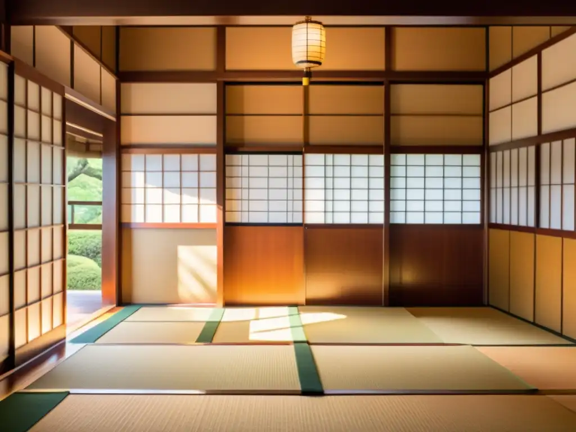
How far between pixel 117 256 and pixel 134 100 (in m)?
1.83

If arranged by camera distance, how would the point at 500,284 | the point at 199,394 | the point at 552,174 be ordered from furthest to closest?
1. the point at 500,284
2. the point at 552,174
3. the point at 199,394

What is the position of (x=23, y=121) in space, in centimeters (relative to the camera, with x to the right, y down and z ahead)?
(-196, -70, 406)

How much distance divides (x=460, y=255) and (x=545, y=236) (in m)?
1.38

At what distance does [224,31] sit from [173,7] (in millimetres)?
2751

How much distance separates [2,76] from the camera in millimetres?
3762

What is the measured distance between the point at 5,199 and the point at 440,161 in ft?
15.4

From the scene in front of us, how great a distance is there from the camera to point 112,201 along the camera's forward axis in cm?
634

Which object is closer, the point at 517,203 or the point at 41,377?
the point at 41,377

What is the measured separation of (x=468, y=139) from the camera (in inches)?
257

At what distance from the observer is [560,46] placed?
4973 mm

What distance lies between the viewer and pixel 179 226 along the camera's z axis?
6457mm

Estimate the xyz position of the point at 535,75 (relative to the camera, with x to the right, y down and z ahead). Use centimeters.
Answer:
(245, -140, 542)

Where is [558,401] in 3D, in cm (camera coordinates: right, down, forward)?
(162, 111, 328)

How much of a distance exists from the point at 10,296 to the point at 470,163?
507 centimetres

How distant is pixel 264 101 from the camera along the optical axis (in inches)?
254

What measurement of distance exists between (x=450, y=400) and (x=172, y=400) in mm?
1659

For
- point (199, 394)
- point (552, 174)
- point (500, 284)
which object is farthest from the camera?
point (500, 284)

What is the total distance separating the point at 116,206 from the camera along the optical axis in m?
6.34

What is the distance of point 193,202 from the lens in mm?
6492

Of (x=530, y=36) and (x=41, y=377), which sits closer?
(x=41, y=377)

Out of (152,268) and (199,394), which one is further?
(152,268)

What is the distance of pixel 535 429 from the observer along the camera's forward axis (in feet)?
9.34
